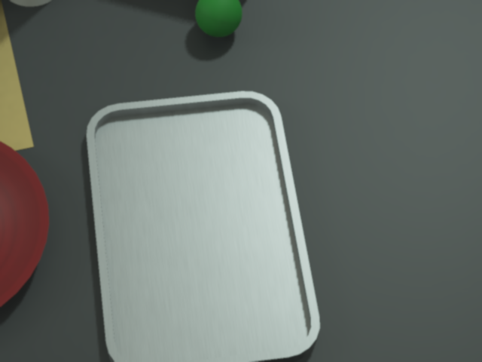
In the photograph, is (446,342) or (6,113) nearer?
(446,342)

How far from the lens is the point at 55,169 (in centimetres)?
110.7

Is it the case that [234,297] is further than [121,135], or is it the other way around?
[121,135]

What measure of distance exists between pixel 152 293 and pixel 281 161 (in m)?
0.16

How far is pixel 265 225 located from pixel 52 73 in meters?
0.25

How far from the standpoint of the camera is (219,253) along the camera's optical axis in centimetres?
106.5

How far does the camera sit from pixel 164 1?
1207 mm

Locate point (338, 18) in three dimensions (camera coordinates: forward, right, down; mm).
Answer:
(1202, 91, -151)

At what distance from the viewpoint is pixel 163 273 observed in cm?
105.3

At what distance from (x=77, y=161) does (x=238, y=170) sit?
0.457ft

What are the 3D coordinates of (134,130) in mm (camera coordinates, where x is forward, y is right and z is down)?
(1126, -93, -44)

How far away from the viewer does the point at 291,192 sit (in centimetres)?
108.6

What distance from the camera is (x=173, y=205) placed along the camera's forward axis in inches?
42.81

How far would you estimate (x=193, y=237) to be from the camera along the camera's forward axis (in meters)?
1.07

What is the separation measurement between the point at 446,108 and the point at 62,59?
0.35 meters

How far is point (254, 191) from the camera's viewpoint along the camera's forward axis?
109.7cm
